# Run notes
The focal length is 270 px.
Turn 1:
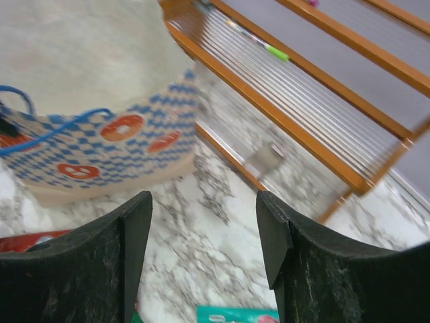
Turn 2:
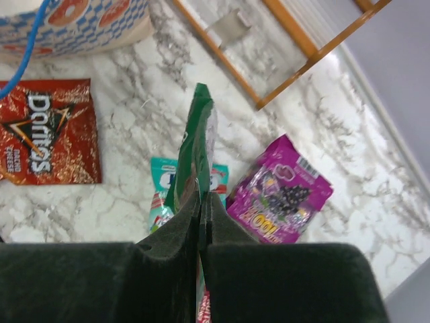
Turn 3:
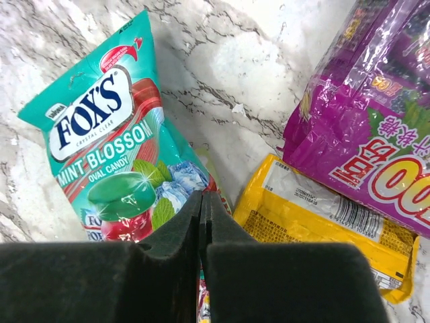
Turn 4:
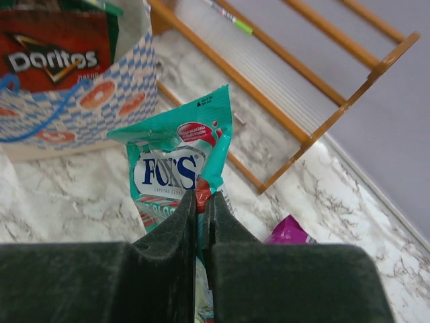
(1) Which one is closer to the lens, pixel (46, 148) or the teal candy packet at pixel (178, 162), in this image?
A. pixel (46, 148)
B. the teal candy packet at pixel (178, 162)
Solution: B
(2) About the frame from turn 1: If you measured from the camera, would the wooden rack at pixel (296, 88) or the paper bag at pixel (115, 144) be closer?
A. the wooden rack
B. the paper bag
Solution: B
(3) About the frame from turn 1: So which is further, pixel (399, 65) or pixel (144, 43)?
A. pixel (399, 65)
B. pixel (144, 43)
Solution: B
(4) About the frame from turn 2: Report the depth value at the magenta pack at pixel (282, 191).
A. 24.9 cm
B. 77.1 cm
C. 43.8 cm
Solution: C
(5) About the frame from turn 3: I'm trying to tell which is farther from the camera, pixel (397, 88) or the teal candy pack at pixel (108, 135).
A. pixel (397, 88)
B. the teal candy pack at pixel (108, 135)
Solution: B
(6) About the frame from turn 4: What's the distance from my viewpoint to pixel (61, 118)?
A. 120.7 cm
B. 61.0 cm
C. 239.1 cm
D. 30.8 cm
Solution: D
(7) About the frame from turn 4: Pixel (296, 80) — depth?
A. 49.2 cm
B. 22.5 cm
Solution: A
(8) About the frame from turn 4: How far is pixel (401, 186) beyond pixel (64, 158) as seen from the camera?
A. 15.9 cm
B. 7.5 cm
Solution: B
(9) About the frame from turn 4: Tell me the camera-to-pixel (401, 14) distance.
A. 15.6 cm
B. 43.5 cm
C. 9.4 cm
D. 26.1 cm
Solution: B
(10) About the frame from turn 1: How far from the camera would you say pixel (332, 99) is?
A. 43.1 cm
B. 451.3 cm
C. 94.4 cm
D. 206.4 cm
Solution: A
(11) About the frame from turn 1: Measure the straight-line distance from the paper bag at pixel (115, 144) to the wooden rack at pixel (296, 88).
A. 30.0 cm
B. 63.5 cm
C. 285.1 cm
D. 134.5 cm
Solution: A
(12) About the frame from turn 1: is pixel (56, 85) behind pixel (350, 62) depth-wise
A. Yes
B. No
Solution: B
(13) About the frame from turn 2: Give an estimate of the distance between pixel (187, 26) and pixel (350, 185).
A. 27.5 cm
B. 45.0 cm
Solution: B
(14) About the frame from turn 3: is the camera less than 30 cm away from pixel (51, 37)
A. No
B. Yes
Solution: B
